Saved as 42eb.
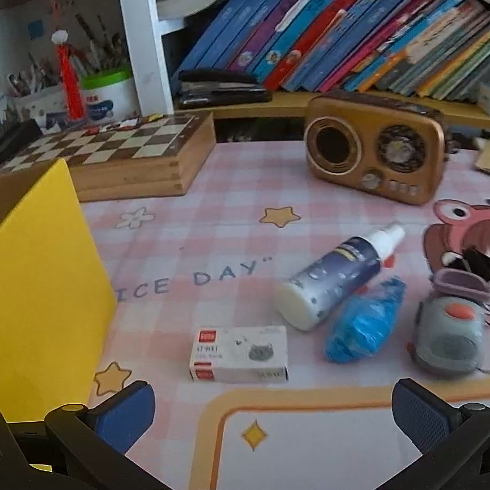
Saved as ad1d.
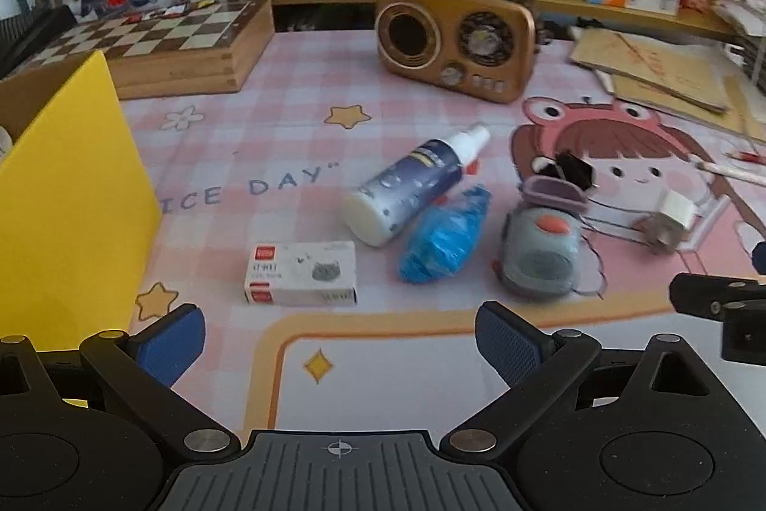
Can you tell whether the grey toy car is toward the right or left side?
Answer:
Right.
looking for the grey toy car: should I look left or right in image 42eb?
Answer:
Right.
